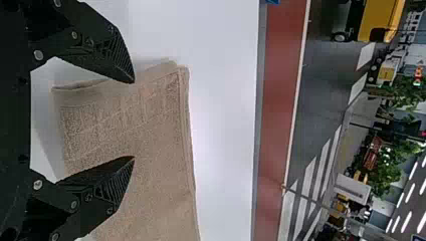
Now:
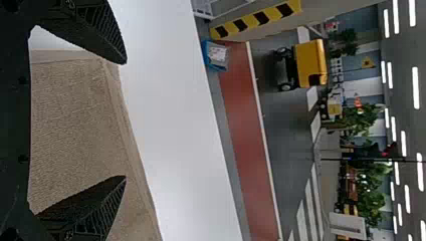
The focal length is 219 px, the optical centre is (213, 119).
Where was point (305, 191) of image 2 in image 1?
[322, 149]
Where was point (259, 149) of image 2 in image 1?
[289, 98]
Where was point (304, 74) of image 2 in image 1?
[368, 26]
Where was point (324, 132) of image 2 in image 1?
[363, 96]
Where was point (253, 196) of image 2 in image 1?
[270, 141]
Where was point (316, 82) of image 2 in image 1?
[379, 38]
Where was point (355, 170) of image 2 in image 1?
[381, 142]
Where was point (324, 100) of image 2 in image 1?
[378, 62]
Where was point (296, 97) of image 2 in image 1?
[348, 52]
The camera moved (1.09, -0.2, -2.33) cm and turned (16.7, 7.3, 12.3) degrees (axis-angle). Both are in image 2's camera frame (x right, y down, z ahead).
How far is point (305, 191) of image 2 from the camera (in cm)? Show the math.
Same point in image 1: (322, 149)
Lens distortion: small
Corrected for the turn = (322, 149) rotated by (-16.7, -7.3, -12.3) degrees = (306, 192)
Shift in x = 306 − 305 = 1 px, too small to triangulate
Depth by eye ≈ 483.9 cm
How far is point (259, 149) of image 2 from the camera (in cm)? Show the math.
Same point in image 1: (289, 98)
Lens distortion: small
Corrected for the turn = (289, 98) rotated by (-16.7, -7.3, -12.3) degrees = (260, 149)
Shift in x = 260 − 259 = 1 px, too small to triangulate
Depth by eye ≈ 289.4 cm
